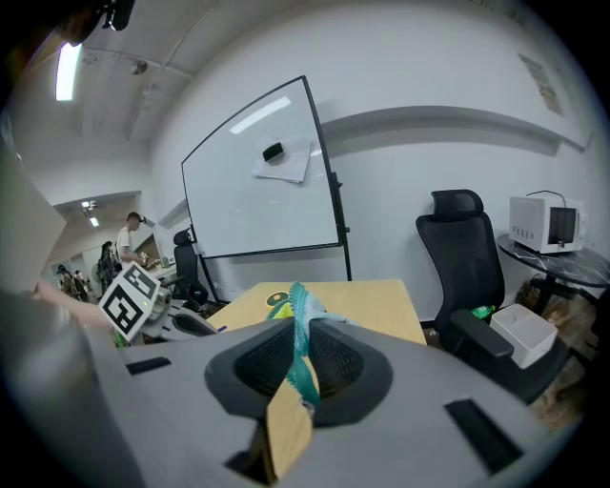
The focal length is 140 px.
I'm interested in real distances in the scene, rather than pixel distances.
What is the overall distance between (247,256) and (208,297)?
0.829 metres

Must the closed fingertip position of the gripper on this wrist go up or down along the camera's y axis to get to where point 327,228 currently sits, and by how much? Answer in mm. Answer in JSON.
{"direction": "up", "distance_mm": 140}

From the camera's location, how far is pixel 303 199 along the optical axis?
649mm

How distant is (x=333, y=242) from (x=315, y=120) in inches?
22.49

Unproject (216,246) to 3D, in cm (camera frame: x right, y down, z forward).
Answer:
(-65.8, -0.6, 97.2)

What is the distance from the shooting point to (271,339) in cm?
7.0

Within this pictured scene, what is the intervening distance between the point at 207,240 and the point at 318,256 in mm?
874

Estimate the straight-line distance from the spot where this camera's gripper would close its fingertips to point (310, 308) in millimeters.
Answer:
13

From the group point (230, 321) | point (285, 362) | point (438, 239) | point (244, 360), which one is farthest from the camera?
point (438, 239)

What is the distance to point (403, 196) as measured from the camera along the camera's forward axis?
28.49 inches

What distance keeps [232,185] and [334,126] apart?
2.257ft

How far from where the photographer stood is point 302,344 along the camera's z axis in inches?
3.97

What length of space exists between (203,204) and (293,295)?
3.736 ft

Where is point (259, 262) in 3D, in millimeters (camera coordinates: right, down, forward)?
(-403, 137, 1235)

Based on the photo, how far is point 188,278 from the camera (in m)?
1.263

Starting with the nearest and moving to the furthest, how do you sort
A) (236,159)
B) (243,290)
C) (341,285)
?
(341,285) < (236,159) < (243,290)

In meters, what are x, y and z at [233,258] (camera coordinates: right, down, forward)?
(-0.714, 0.117, 1.353)

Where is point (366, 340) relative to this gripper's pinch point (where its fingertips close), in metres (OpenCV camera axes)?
(0.039, -0.005, -0.043)

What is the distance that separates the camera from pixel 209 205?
891 mm

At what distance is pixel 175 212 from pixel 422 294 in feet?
9.008

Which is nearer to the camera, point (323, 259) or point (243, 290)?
point (323, 259)

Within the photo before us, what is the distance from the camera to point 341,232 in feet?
2.058

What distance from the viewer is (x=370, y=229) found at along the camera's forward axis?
850 millimetres

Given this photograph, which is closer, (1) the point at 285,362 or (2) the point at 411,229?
(1) the point at 285,362

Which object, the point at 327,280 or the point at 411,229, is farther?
the point at 327,280

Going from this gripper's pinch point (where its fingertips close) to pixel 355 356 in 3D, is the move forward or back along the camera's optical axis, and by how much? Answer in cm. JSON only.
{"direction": "back", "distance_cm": 5.3}

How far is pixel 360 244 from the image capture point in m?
0.897
